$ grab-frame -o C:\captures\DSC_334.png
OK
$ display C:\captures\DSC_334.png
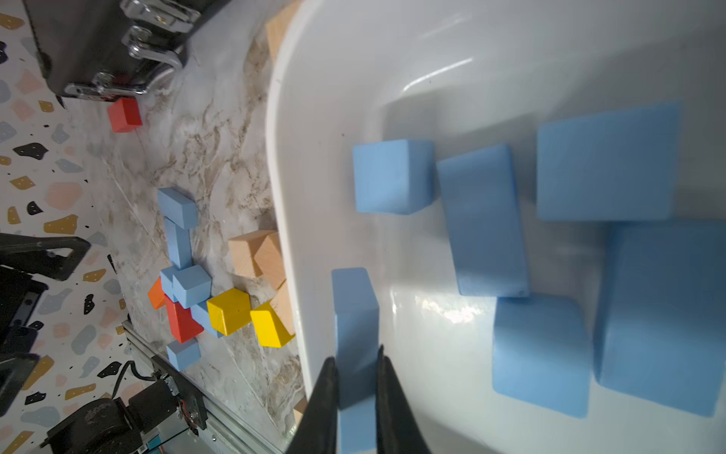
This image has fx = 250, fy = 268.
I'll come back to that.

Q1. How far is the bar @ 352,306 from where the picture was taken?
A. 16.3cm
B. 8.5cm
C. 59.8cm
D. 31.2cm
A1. B

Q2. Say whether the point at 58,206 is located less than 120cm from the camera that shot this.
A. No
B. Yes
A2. B

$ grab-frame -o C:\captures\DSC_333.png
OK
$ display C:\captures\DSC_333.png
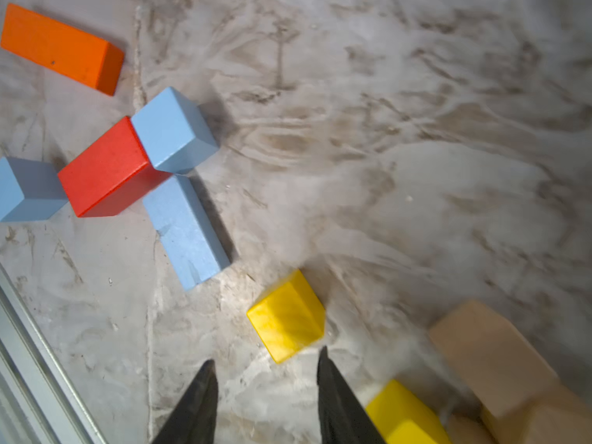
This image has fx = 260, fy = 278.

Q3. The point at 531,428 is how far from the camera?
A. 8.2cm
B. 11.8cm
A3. B

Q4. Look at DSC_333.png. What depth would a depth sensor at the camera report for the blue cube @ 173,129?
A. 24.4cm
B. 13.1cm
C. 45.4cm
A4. B

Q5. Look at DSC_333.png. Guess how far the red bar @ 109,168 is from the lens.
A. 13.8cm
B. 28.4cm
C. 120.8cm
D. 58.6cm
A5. A

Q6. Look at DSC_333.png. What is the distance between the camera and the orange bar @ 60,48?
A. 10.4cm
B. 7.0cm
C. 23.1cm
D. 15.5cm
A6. D

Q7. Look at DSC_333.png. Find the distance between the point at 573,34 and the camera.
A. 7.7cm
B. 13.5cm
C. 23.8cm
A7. B

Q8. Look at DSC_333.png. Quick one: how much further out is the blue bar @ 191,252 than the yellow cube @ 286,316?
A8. 2.1cm.

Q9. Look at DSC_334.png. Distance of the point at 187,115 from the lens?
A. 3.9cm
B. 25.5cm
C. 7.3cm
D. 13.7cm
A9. B

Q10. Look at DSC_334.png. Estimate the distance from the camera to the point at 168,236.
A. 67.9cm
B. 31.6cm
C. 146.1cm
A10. B

